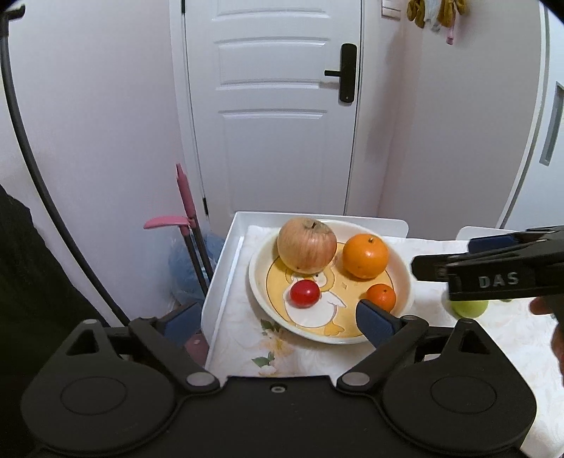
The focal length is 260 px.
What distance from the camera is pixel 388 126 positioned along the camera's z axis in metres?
1.07

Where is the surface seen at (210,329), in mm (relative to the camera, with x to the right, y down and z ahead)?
(-71, 90, 258)

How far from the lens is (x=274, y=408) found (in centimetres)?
5.2

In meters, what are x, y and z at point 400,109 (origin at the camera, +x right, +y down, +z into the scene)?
(0.544, -0.601, 0.974)

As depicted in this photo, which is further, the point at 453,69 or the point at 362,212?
the point at 362,212

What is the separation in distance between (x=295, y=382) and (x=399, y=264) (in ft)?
0.99

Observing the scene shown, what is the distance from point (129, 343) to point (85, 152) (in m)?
0.71

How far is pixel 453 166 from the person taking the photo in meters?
0.62

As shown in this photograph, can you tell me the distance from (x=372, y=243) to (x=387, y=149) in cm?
103.7

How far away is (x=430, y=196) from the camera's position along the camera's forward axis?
31.21 inches

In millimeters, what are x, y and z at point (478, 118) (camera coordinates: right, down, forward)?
(509, -319, 467)

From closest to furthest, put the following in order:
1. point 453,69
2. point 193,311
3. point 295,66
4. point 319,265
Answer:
point 193,311 → point 319,265 → point 453,69 → point 295,66

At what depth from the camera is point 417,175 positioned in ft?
2.90

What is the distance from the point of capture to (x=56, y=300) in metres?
0.33

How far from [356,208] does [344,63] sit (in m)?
0.76

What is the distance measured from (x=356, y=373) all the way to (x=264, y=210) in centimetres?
138.6

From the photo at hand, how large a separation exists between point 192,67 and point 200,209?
2.532ft

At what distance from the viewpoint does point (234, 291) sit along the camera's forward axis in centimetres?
31.0

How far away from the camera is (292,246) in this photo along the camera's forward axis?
0.30 m

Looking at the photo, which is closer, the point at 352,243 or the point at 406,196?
the point at 352,243

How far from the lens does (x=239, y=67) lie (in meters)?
0.95

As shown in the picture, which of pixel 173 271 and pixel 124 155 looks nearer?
pixel 124 155

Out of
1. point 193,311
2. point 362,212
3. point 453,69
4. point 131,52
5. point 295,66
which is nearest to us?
point 193,311
